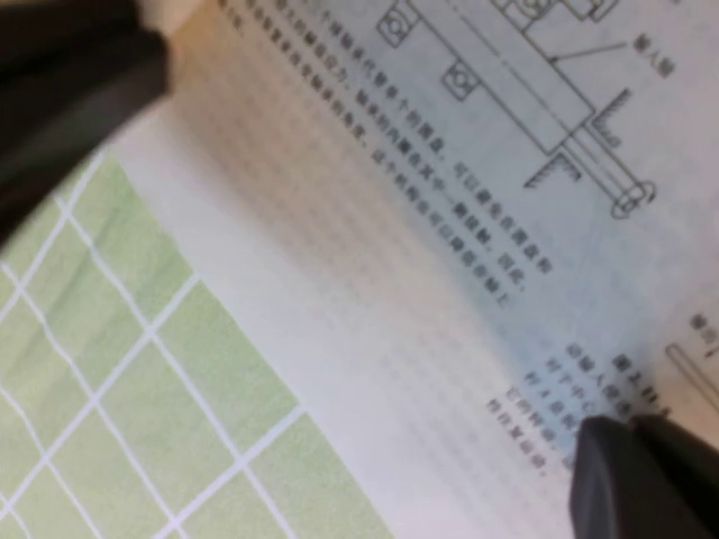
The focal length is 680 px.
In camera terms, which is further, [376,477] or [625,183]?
[376,477]

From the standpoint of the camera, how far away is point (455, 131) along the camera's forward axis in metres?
0.132

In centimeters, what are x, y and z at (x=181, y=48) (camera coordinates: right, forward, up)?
(-4.1, 16.2, 5.6)

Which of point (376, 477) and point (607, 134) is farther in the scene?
point (376, 477)

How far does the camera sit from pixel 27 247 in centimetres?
23.3

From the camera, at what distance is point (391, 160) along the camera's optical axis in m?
0.140

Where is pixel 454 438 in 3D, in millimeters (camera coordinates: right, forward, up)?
(21, 145, -33)

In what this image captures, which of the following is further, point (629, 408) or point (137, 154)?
point (137, 154)

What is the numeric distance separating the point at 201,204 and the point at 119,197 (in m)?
0.045

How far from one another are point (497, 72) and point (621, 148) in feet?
0.086

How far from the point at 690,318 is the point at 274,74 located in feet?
0.317

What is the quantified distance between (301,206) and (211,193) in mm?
27

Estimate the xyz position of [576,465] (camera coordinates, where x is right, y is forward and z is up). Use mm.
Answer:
(38, 117, -31)

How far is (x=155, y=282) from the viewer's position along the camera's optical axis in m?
0.201

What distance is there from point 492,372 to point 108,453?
153 millimetres

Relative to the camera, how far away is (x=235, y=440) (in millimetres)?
200

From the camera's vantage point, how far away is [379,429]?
15.5 centimetres

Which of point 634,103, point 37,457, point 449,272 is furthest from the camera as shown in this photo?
point 37,457

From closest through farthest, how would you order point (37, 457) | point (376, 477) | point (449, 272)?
point (449, 272) → point (376, 477) → point (37, 457)

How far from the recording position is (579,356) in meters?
0.128

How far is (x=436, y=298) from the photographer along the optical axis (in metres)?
0.141

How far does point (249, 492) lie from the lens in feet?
0.661
